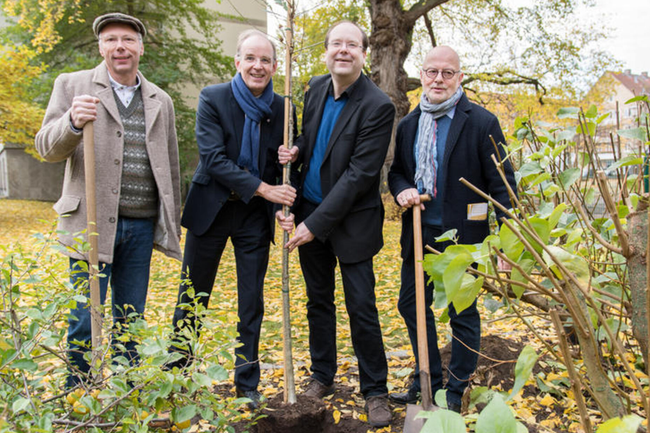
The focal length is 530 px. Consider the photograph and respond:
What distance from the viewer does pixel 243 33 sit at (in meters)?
3.40

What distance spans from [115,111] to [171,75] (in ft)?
50.2

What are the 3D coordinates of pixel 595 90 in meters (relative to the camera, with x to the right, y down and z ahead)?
(10.31, -4.80, 20.15)

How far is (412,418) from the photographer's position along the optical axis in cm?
259

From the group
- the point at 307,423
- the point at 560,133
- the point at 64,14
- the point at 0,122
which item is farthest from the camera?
the point at 64,14

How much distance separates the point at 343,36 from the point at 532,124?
1.49m

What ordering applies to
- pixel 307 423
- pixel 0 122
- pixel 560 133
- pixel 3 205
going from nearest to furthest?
pixel 560 133 < pixel 307 423 < pixel 0 122 < pixel 3 205

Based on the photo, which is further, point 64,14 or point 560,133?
point 64,14

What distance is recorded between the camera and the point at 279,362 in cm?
442

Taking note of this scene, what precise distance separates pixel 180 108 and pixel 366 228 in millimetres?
16057

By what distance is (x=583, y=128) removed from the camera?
159cm

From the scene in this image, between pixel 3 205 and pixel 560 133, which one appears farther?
pixel 3 205

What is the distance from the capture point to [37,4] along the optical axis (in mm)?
16496

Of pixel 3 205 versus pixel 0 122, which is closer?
pixel 0 122

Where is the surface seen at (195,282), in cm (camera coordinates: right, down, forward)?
(-85, 43, 342)

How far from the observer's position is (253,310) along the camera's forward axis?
3425 mm

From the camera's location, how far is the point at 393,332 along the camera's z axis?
5.39 m

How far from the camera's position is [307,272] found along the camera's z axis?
3.51 metres

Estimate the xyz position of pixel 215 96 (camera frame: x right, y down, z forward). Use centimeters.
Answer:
(-70, -77, 337)

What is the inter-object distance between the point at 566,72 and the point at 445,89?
17.3m

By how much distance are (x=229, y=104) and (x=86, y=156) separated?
98 cm

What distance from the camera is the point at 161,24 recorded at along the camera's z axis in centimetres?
1892

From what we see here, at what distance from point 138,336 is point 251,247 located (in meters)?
1.34
